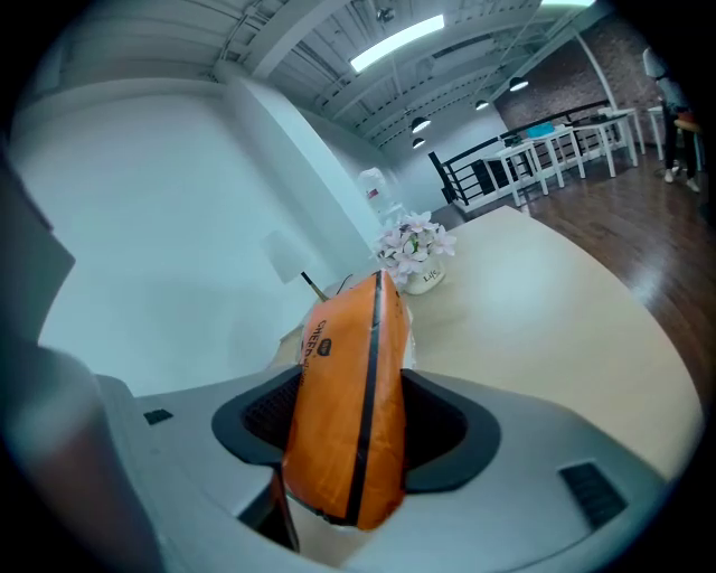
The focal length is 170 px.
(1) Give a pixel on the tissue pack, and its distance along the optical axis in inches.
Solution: (347, 414), 2.9 in
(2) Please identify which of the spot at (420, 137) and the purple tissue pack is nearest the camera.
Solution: I can't find the purple tissue pack in this picture.
